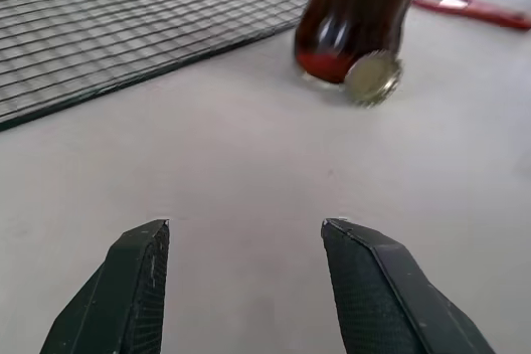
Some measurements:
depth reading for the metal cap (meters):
0.20
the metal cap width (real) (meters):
0.03
